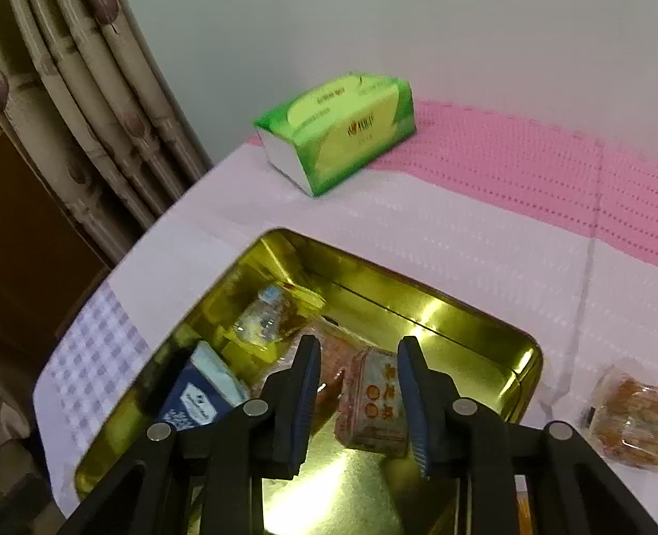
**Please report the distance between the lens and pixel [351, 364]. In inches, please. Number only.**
6

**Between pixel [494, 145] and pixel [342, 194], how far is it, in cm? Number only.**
16

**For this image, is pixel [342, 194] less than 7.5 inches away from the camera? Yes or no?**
No.

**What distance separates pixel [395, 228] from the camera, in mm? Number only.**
242

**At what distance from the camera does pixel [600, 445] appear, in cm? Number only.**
11

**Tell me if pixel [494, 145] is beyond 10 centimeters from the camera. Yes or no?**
Yes.

